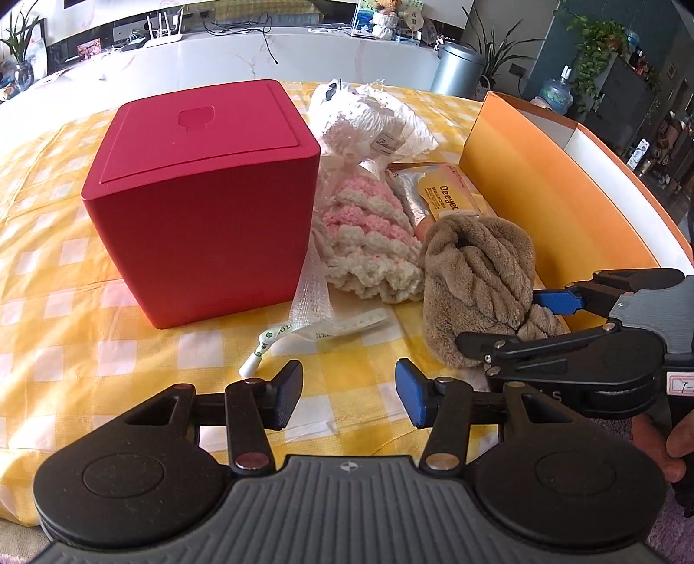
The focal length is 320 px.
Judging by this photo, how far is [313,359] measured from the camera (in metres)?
0.206

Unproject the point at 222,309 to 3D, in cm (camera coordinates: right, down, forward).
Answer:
(-8.4, 1.1, 20.6)

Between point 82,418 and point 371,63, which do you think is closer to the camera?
point 82,418

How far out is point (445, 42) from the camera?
56.91 inches

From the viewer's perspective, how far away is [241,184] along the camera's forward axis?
0.136 metres

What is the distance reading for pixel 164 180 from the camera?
117 mm

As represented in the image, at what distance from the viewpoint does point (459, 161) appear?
40.2cm

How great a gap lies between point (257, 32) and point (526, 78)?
2085 mm

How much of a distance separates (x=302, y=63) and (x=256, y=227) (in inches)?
66.19

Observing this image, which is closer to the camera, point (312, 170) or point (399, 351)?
point (312, 170)

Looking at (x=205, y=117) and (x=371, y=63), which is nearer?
(x=205, y=117)

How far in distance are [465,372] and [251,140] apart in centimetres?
20.0

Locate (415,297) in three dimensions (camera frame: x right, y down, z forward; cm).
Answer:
(5.2, 0.4, 24.4)

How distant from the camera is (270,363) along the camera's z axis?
0.646ft

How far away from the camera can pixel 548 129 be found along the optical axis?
0.364 m

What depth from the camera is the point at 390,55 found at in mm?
1436

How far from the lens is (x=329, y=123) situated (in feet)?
0.755

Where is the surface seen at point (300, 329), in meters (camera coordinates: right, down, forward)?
(-0.030, 0.024, 0.204)

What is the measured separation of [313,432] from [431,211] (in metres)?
0.206

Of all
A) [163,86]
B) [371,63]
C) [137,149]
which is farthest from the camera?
[371,63]

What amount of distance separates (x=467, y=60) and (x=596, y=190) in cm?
166.2

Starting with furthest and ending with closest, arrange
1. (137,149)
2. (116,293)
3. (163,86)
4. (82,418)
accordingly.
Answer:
(163,86) > (116,293) > (82,418) > (137,149)
